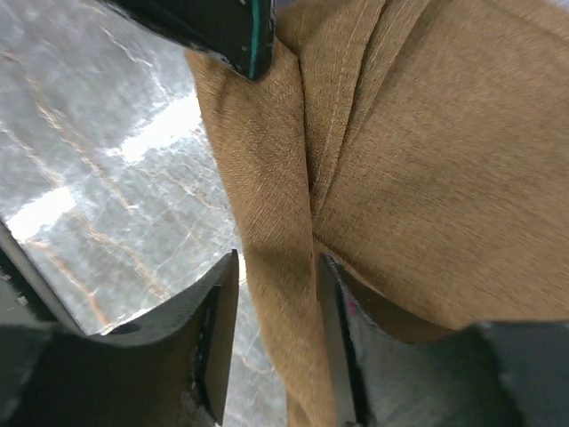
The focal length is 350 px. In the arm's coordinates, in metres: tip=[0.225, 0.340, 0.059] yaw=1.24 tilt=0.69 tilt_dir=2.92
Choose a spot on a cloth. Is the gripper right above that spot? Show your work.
Cloth: at (397, 147)
Where the gripper would land: (279, 259)
Gap right in the picture ≈ 0.057 m
Gap up in the picture ≈ 0.049 m
Picture right, in the arm's axes = (cos(yaw), sin(yaw)) = (cos(1.24), sin(1.24)) = (0.325, 0.946)
Picture up, in the arm's axes = (-sin(yaw), cos(yaw)) = (-0.946, 0.325)
Move = gap right × picture right + gap up × picture up = 0.057 × (0.325, 0.946) + 0.049 × (-0.946, 0.325) = (-0.028, 0.070) m
Target = tip + move = (0.225, 0.340) + (-0.028, 0.070) = (0.197, 0.410) m
Length of the move = √((-0.028)² + 0.070²) = 0.075 m
Lined up (within 0.02 m)? 0.075 ≥ 0.02, so no
